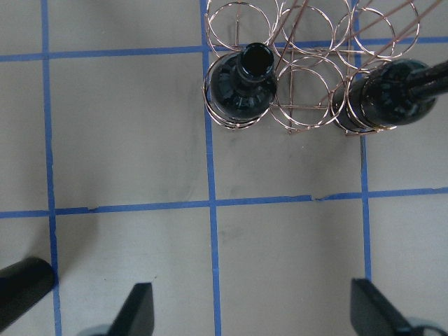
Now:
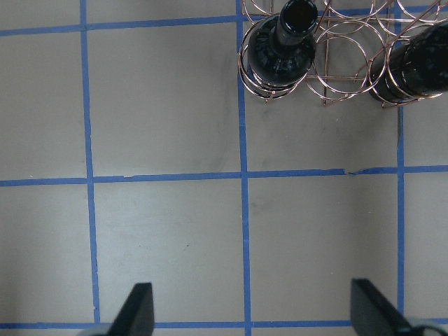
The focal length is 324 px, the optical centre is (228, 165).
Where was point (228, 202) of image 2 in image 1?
[197, 231]
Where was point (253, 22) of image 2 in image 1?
[218, 54]
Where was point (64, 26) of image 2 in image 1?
[25, 54]
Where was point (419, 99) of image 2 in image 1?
[378, 130]
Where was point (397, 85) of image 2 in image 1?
[356, 117]
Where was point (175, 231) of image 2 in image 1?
[142, 263]
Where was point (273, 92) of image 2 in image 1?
[237, 125]
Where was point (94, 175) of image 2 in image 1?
[56, 207]
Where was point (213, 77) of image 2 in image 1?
[179, 106]
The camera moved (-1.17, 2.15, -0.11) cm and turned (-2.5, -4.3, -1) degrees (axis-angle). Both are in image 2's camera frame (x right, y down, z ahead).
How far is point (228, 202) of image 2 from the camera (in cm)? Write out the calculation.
Same point in image 1: (197, 231)
Lens distortion: small
With the camera's turn undone = (197, 231) rotated by (2.5, 4.3, 1) degrees = (221, 216)
Parallax in y = 216 - 202 = 14 px
Pixels from centre = 216 - 165 = 51 px
Depth = (focal length * move down - pixels from centre * move ahead) / parallax = (324 * 2.15 - 51 * (-0.11)) / 14 = (696.6 - (-5.61)) / 14 = 702.21 / 14 = 50.2 cm
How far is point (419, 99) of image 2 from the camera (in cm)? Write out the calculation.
Same point in image 1: (378, 130)
Lens distortion: small
With the camera's turn undone = (378, 130) rotated by (2.5, 4.3, 1) degrees = (410, 117)
Parallax in y = 117 - 99 = 18 px
Pixels from centre = 117 - 165 = -48 px
Depth = (focal length * move down - pixels from centre * move ahead) / parallax = (324 * 2.15 - (-48) * (-0.11)) / 18 = (696.6 - 5.28) / 18 = 691.32 / 18 = 38.4 cm
